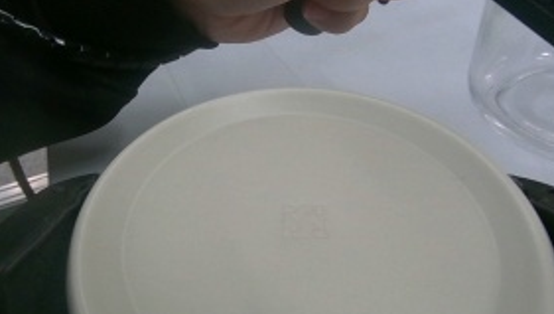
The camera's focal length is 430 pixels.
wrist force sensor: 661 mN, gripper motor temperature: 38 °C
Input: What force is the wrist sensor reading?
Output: The wrist force sensor reads 661 mN.
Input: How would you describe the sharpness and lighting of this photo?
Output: Slightly soft and dimly lit
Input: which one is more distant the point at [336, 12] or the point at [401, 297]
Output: point at [336, 12]
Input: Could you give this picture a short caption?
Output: Round cream plate below a hand
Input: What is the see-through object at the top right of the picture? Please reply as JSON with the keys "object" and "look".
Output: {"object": "container", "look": "clear and rounded"}
